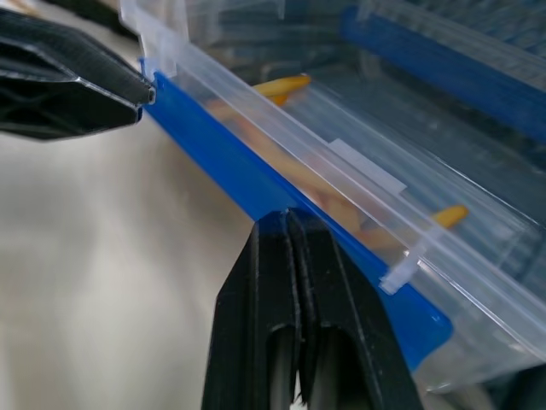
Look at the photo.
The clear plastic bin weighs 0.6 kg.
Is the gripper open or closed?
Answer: The gripper is open, with a gap between its black fingers.
Depth-wise, which is further back, the surface at (328, 268) or the container at (367, 145)?
Answer: The container at (367, 145).
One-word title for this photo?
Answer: Gripper
Estimate the camera's range to the surface at (36, 51). (Unit: centimetres)
Answer: 8.0 cm.
Which is farther out, the surface at (250, 178) or the surface at (101, 90)?
Answer: The surface at (250, 178).
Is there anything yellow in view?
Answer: Yes, there is.
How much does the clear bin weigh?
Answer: The clear bin weighs 0.6 kg.
